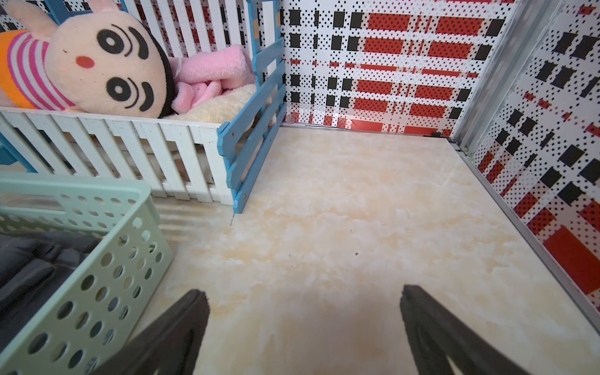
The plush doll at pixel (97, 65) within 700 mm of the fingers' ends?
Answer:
Yes.
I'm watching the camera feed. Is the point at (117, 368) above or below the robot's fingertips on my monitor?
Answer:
Below.
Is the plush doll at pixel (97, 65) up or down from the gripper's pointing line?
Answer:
Up.
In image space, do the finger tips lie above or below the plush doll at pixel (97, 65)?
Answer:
Below.
